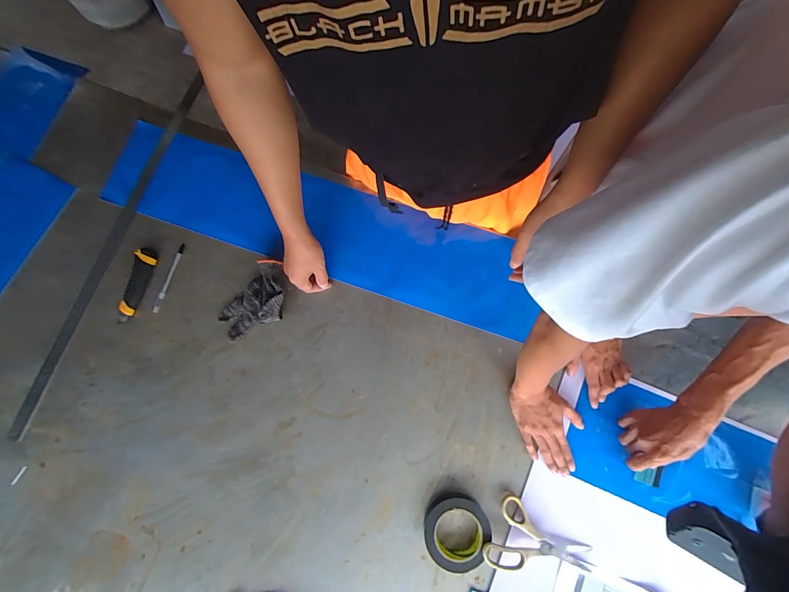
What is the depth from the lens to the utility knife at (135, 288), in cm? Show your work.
Edge pixels: (147, 246), (125, 321)
Actual span parallel to the image plane ≈ 15.7 cm
Apparent span = √((147 − 125)² + (321 − 246)²) = 78 px
Focal length ≈ 340 px
Distance from the camera = focal length × actual span ÷ apparent span = 340 × 15.7 ÷ 78 = 68.4 cm
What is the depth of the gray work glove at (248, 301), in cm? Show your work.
Edge pixels: (282, 268), (229, 339)
Actual span parallel to the image plane ≈ 17.4 cm
Apparent span = √((282 − 229)² + (339 − 268)²) = 89 px
Distance from the camera = focal length × actual span ÷ apparent span = 340 × 17.4 ÷ 89 = 66.5 cm
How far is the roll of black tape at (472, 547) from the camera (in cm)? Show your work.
Edge pixels: (457, 491), (457, 574)
Actual span parallel to the image plane ≈ 14.4 cm
Apparent span = 574 − 491 = 83 px
Distance from the camera = focal length × actual span ÷ apparent span = 340 × 14.4 ÷ 83 = 59.0 cm
